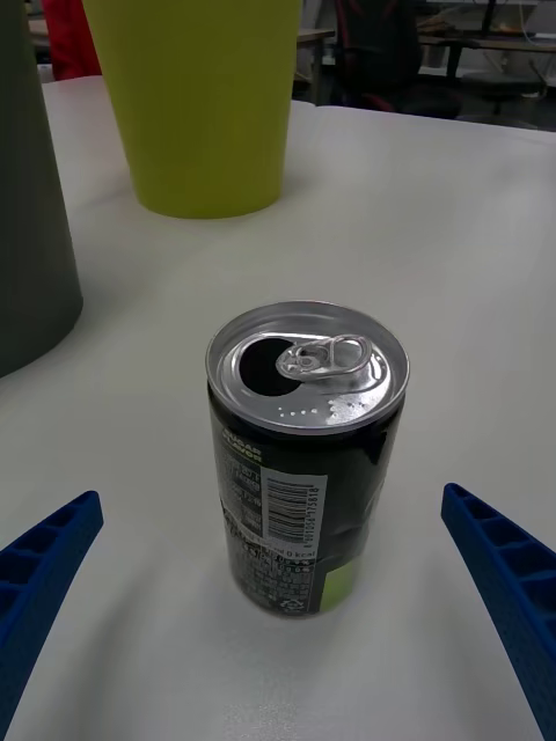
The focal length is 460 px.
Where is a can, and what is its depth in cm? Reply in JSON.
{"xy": [306, 453], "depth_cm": 10.3}
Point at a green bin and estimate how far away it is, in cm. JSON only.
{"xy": [197, 97], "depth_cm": 37.0}
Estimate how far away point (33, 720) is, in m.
0.14
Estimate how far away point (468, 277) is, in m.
0.36
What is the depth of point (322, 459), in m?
0.10
